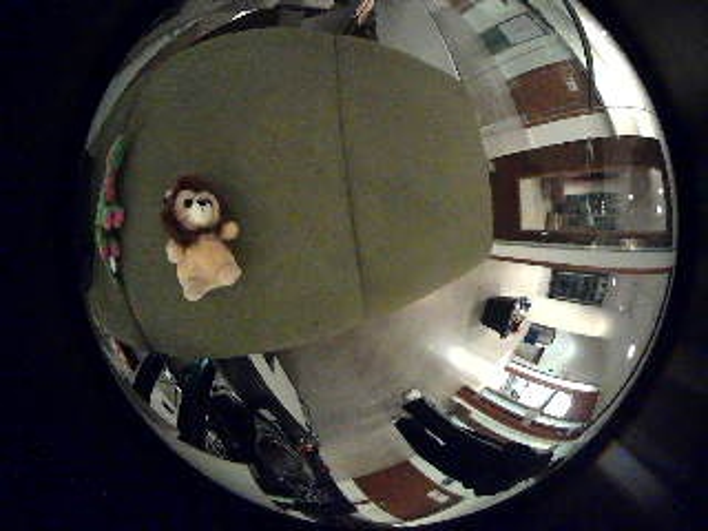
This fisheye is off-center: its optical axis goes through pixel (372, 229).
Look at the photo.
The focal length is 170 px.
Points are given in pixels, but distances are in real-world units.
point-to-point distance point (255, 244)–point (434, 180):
41.0 centimeters.
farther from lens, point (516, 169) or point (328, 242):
Point (516, 169).
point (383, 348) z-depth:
88.1 centimeters.
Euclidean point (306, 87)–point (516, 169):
169.8 centimeters.
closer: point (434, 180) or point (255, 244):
Point (255, 244).
